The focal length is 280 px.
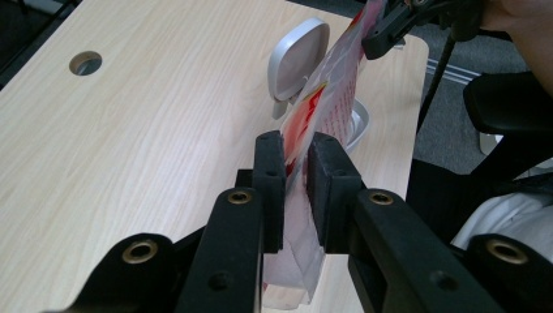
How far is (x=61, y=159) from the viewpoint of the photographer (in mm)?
377

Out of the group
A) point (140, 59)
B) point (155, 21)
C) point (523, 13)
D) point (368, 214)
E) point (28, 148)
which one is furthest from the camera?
point (155, 21)

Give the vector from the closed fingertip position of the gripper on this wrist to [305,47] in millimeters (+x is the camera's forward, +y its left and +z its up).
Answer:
(146, -18, 108)

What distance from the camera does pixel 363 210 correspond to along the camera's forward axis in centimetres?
7.3

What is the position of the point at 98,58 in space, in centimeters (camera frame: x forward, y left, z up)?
(45.4, 28.7, 15.9)

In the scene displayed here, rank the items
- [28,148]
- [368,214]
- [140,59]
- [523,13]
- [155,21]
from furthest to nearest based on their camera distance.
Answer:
1. [155,21]
2. [140,59]
3. [28,148]
4. [523,13]
5. [368,214]

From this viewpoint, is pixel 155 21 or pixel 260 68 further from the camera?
pixel 155 21

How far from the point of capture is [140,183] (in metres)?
0.369

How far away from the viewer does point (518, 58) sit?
1325mm

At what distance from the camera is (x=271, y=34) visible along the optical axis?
48.1cm

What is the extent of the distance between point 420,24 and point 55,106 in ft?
1.563

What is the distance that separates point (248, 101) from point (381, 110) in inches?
7.93

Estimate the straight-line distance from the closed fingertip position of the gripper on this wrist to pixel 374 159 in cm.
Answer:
30.9

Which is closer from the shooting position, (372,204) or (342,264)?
(372,204)

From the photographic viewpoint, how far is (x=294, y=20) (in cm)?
49.6

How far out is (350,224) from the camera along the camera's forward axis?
0.084 metres

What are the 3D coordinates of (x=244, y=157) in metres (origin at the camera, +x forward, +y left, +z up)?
(0.389, 0.043, -0.001)

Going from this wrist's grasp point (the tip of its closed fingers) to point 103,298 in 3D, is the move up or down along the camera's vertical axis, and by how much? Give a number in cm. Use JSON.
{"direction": "down", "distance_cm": 1.7}

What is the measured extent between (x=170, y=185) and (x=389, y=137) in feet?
1.024

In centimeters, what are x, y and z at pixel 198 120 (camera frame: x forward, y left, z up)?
(40.9, 11.2, 5.2)

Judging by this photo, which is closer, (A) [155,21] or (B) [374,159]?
(B) [374,159]

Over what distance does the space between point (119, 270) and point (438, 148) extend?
4.084 feet

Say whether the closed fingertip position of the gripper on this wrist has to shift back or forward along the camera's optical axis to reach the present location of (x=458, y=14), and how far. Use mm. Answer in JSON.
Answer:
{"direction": "forward", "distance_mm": 134}

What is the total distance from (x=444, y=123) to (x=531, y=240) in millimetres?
947

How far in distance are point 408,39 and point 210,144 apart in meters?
0.383

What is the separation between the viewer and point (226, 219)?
69 millimetres

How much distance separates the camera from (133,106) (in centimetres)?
41.4
